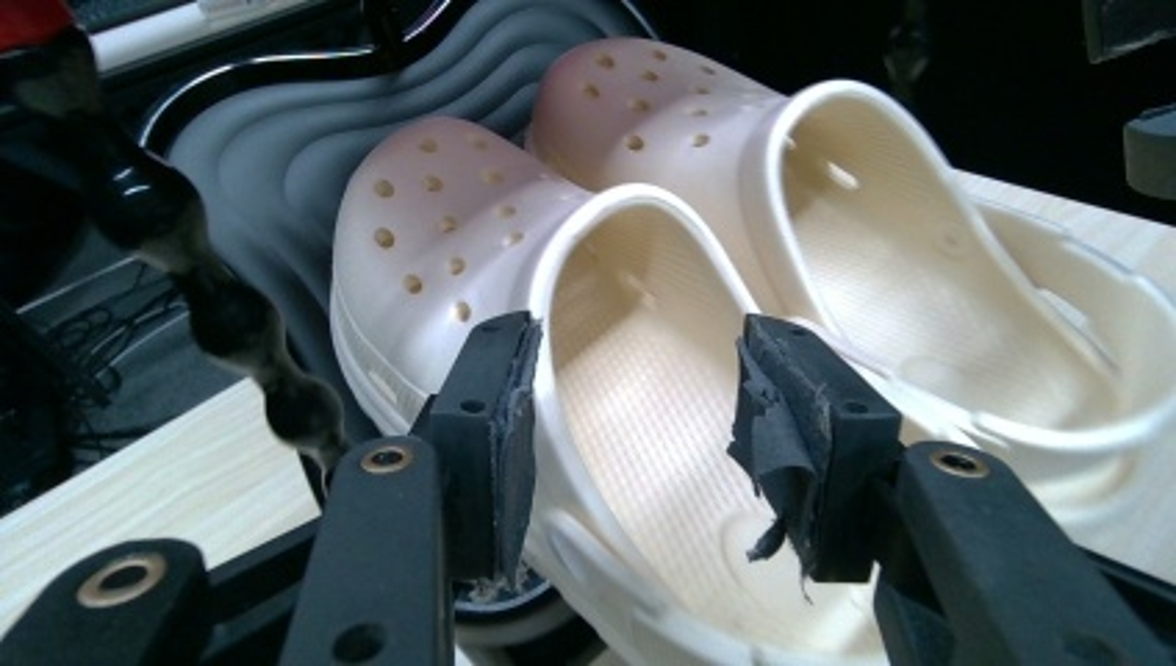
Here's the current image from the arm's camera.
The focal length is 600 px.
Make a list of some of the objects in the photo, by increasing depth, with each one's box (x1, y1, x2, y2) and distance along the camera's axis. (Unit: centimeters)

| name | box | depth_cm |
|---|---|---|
| white clog shoe | [330, 119, 885, 663] | 17.7 |
| white clog shoe | [527, 39, 1176, 536] | 24.3 |

